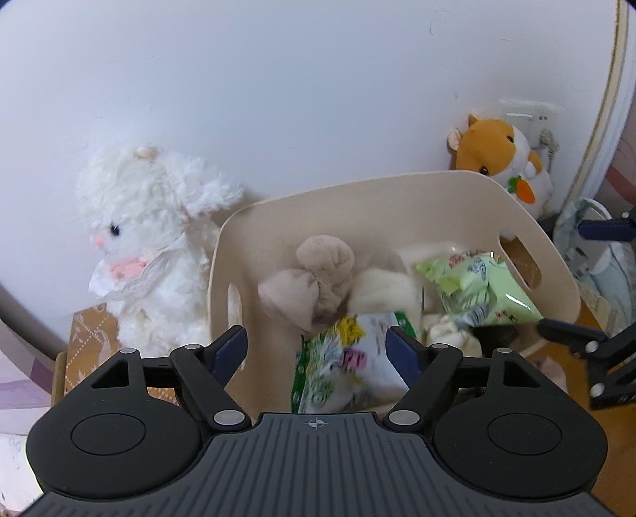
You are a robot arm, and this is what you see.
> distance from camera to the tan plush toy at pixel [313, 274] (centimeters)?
Approx. 29.2 centimeters.
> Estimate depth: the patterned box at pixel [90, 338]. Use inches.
Approx. 12.8 inches.
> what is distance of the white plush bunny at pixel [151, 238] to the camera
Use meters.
Approx. 0.203 meters.
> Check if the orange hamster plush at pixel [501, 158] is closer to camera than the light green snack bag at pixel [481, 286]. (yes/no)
No.
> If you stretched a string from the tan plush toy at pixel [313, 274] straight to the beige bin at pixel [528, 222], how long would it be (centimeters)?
Approx. 22.6 centimeters.
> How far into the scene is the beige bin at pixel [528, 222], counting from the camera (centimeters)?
Approx. 24.4 centimeters.
